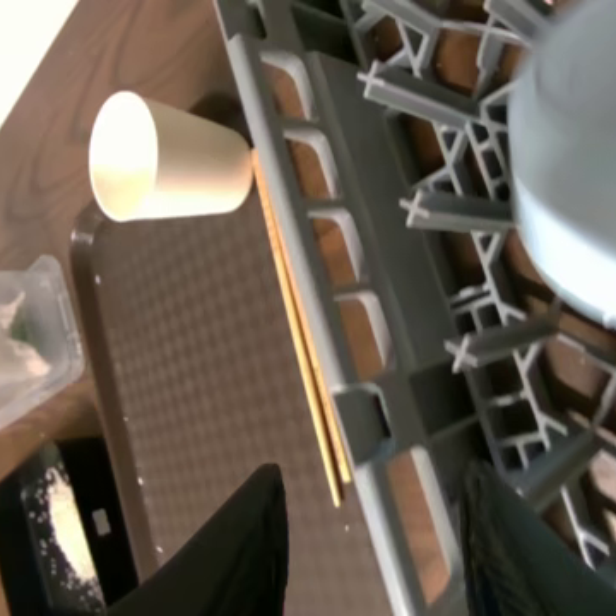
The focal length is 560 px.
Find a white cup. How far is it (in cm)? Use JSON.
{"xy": [171, 170], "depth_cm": 31.9}
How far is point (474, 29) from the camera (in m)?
0.26
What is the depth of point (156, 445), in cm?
49.5
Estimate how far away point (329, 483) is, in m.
0.36
